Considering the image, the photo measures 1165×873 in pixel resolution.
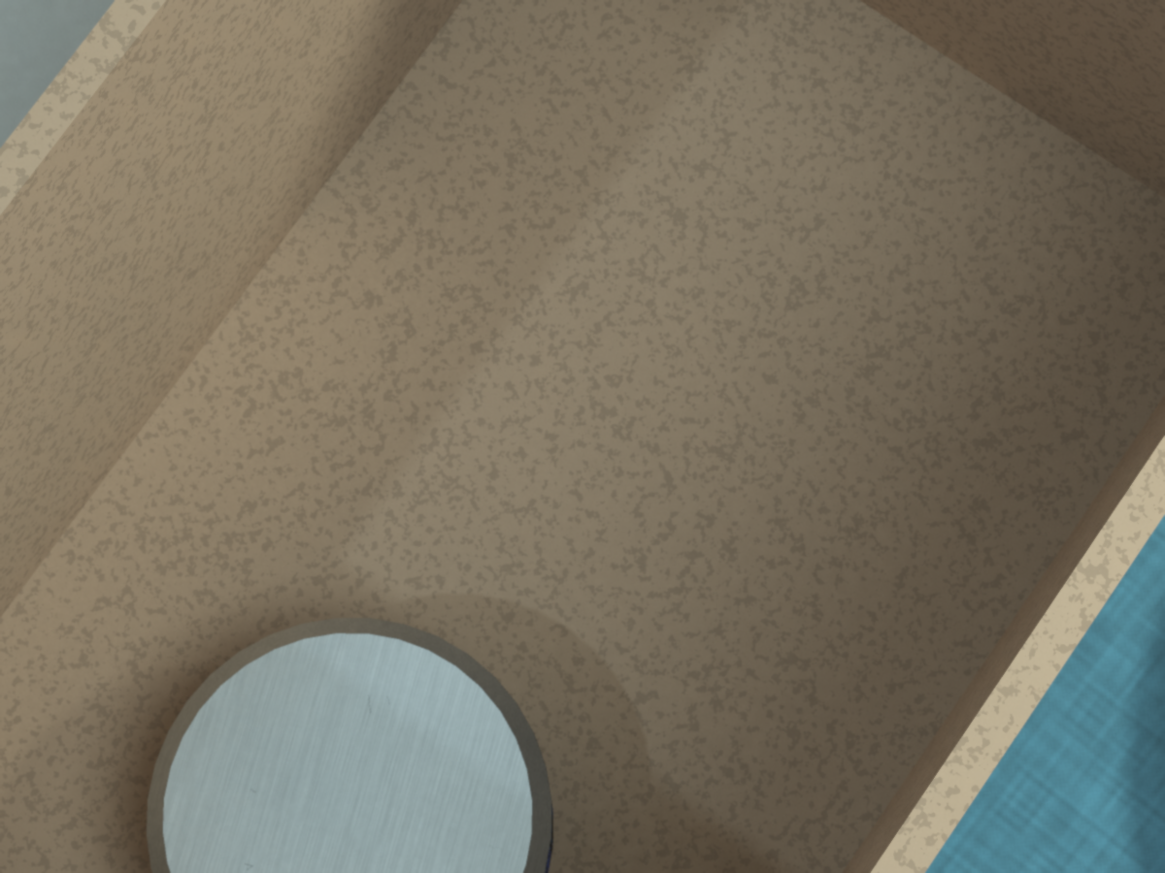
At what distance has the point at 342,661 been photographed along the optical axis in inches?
25.09

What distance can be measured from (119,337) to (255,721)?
85 millimetres

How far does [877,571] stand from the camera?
0.677m

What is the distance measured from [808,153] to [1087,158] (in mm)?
64

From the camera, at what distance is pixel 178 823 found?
0.630 meters

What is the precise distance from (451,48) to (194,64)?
147mm

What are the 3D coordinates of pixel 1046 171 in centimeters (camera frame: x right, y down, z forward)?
(10.7, -6.1, 69.7)

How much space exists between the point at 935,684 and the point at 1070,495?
0.053m

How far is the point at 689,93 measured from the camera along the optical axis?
70.1 centimetres

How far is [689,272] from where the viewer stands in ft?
2.270

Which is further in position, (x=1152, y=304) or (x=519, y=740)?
(x=1152, y=304)

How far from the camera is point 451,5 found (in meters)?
0.701

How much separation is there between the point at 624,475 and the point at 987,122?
0.119 m

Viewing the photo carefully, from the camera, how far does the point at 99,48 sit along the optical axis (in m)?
0.528

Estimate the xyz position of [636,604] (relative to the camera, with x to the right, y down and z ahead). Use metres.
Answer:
(0.012, 0.038, 0.675)

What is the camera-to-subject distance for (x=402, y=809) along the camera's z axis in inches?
24.82

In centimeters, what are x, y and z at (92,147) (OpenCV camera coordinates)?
(-8.8, -5.2, 54.2)

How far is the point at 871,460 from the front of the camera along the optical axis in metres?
0.682

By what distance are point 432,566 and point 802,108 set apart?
0.449 feet

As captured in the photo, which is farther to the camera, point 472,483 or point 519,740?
point 472,483
